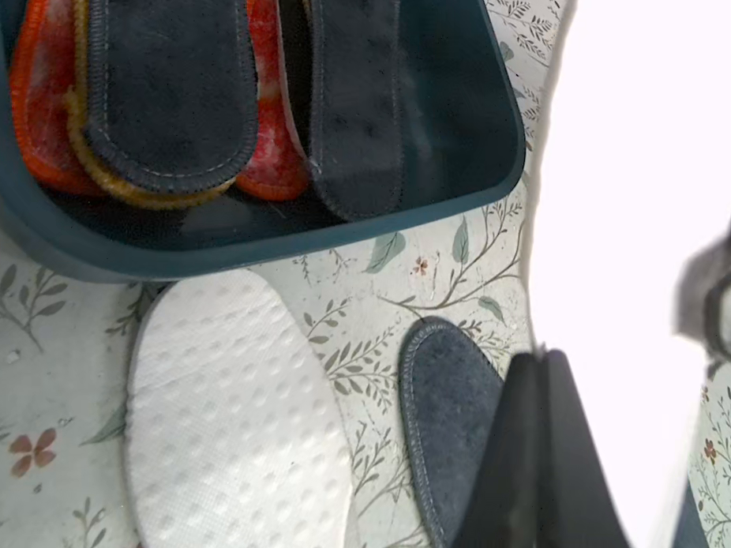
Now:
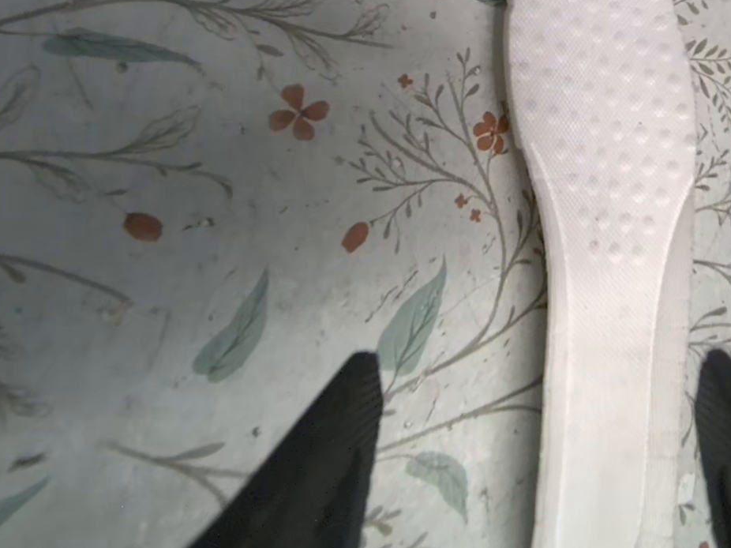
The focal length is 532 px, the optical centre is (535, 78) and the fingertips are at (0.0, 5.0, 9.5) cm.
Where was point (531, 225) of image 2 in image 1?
out of view
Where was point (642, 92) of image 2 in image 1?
[289, 432]
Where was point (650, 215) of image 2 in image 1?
[317, 546]
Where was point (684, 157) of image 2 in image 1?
[340, 472]
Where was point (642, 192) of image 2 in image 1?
[305, 528]
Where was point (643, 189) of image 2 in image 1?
[306, 524]
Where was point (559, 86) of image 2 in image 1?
[198, 480]
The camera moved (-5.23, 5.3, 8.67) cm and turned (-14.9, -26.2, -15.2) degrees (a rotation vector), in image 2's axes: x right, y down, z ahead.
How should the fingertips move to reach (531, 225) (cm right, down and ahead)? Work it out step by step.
Same point in image 1: out of view, so can't triangulate
Depth by eye ≈ 17.5 cm
Right of the camera ≈ -0.1 cm
Down from the camera ≈ 4.5 cm
From the fingertips = (right, down, depth) - fingertips = (-0.1, 4.5, 17.5) - (0.0, 5.0, 9.5) = (-0.1, -0.5, 8.0) cm
Would closing now pinch that exact spot? no
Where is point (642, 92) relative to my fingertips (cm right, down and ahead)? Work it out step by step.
Same point in image 1: (289, 432)
Lens distortion: small
With the camera's turn undone = (289, 432) rotated by (14.9, 26.2, 15.2) degrees = (508, 202)
Disparity in x = 508 - 642 = -134 px
Pixels from centre = 508 - 535 = -27 px
Depth = (focal length * move right - pixels from centre * move ahead) / disparity = (532 * (-5.23) - (-27) * 8.67) / (-134) = (-2782.36 - (-234.09)) / (-134) = -2548.27 / (-134) = 19.0 cm
Right of the camera = (x - centre x) * depth / focal length = (642 - 535) * 19.0 / 532 = 3.8 cm
Down from the camera = (y - centre y) * depth / focal length = (92 - 78) * 19.0 / 532 = 0.5 cm
From the fingertips = (right, down, depth) - fingertips = (3.8, 0.5, 19.0) - (0.0, 5.0, 9.5) = (3.8, -4.5, 9.5) cm
Would closing now pinch that exact spot? no
